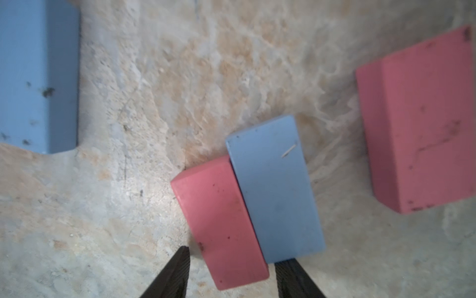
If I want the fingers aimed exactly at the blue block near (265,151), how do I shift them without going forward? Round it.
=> 0.01 m right; 0.06 m up
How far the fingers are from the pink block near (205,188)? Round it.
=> 0.04 m
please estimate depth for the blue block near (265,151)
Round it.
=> 0.07 m
